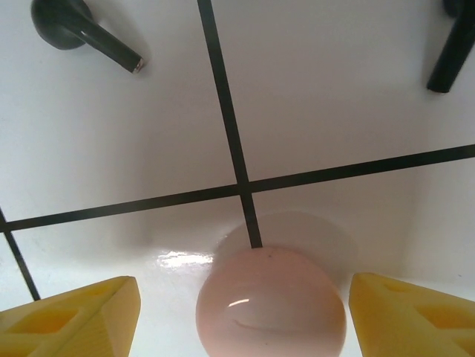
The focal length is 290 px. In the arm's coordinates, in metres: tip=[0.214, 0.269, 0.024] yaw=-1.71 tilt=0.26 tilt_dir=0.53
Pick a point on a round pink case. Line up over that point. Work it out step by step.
Round pink case: at (271, 297)
Going straight down, the gripper lands at: (245, 285)
Offset right in the image ≈ 0.008 m
Offset up in the image ≈ -0.003 m
Image right, in the arm's axes = (cos(yaw), sin(yaw)) = (cos(-1.71), sin(-1.71)) = (-0.139, -0.990)
Image up, in the arm's axes = (-sin(yaw), cos(yaw)) = (0.990, -0.139)
Move = offset right × image right + offset up × image up = 0.008 × (-0.139, -0.990) + (-0.003) × (0.990, -0.139) = (-0.004, -0.008) m
Target = tip + move = (0.214, 0.269) + (-0.004, -0.008) = (0.210, 0.261) m
Distance to move = √((-0.004)² + (-0.008)²) = 0.009 m
Already lined up (within 0.02 m)? 0.009 < 0.02, so yes
